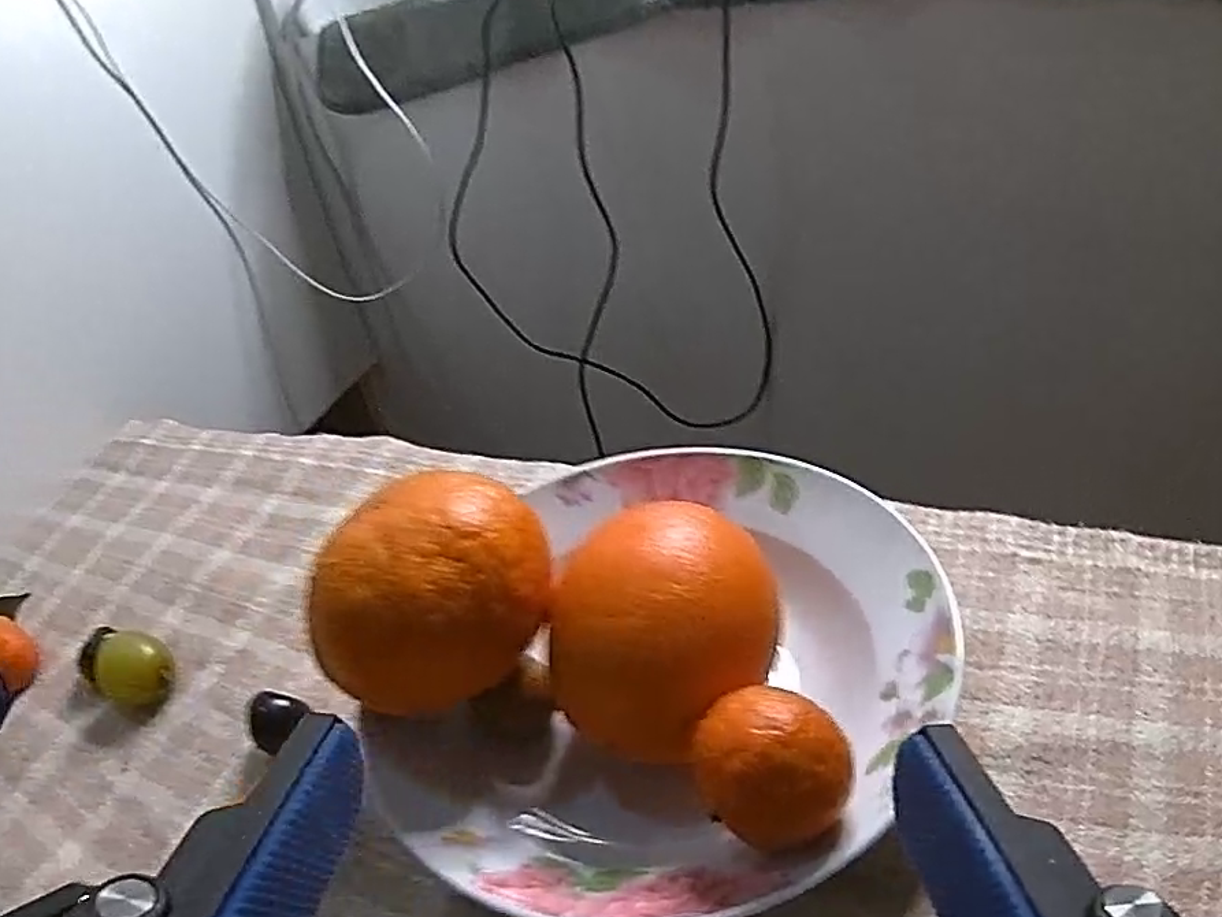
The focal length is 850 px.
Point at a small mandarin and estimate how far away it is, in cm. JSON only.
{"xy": [771, 765], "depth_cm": 17.6}
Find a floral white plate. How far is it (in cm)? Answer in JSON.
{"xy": [616, 901], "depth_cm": 18.6}
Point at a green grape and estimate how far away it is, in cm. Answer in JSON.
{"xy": [132, 664], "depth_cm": 29.3}
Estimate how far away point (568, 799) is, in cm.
23.6
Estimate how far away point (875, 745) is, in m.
0.209
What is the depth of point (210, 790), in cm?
26.5
